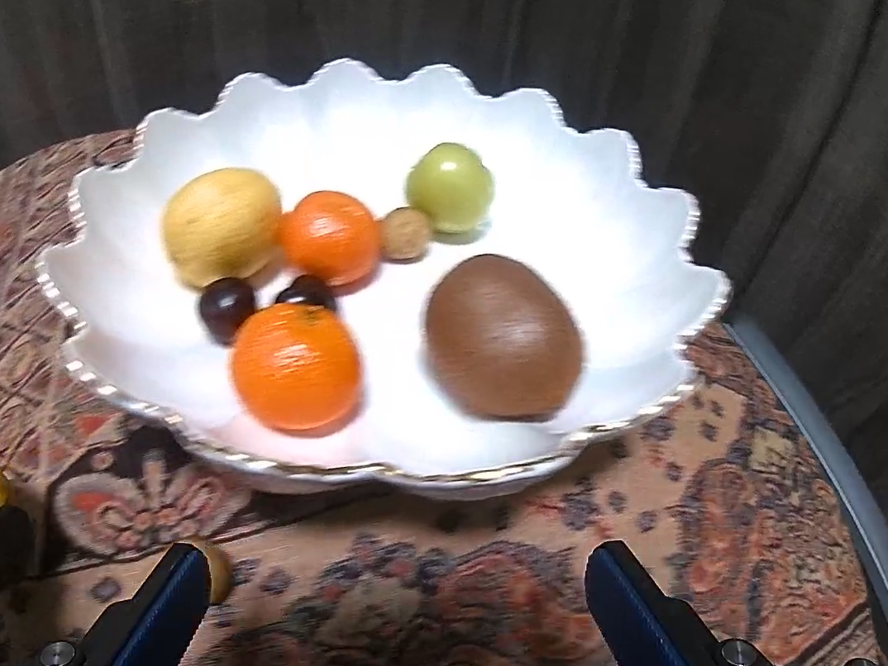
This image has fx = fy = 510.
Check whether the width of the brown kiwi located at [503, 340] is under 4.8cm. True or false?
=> False.
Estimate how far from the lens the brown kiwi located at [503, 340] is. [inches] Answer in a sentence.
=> The brown kiwi located at [503, 340] has a depth from the camera of 6in.
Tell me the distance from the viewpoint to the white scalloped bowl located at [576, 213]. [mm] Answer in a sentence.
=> The white scalloped bowl located at [576, 213] lies at roughly 246mm from the camera.
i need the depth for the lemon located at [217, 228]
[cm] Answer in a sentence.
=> The z-distance from the camera to the lemon located at [217, 228] is 19cm.
